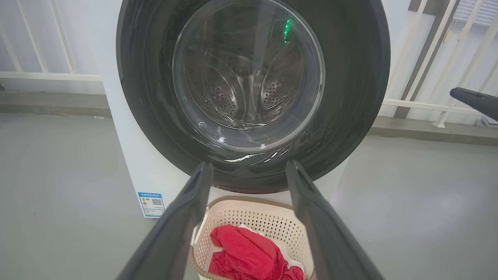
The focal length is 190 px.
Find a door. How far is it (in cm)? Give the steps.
Pixel: (349, 97)
Edge pixels: (125, 96), (383, 96)
Span in pixels = 383 − 125 = 258 px
Physical span ≈ 47.6 cm
Distance = focal length × physical span / span in pixels = 190 × 47.6 / 258 = 35.1 cm
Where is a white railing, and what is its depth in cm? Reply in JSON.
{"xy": [428, 105], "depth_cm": 138.8}
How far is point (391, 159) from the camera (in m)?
1.063
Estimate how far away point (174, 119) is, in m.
0.413
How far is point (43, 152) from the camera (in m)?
0.854
